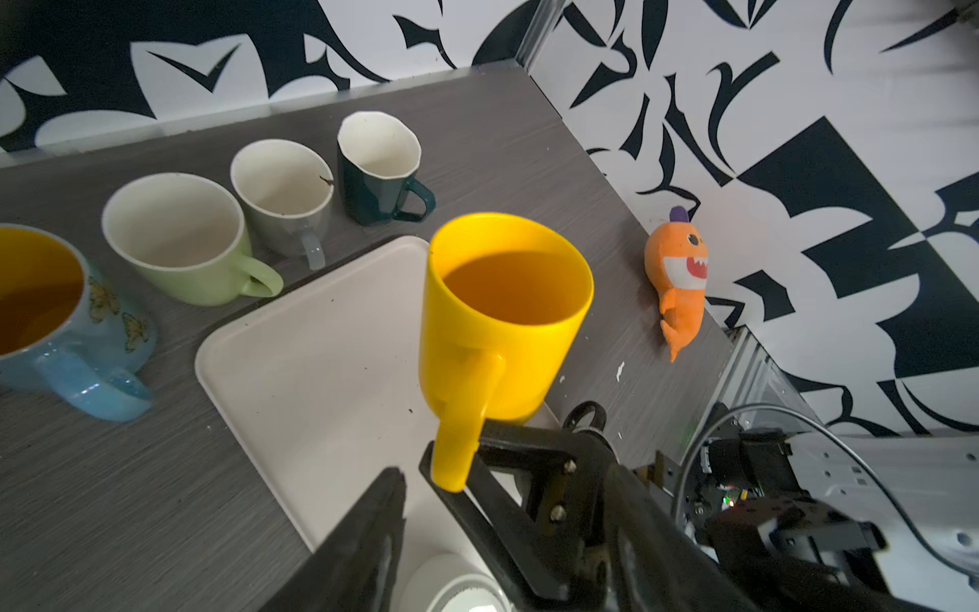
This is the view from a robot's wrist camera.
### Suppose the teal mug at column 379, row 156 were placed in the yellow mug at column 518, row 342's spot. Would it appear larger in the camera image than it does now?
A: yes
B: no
A

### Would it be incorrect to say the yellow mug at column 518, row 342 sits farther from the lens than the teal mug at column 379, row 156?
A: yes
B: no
A

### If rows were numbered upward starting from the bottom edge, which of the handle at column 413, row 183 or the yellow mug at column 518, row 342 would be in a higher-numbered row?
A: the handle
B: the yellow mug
A

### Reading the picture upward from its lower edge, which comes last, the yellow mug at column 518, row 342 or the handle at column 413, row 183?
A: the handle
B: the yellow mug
A

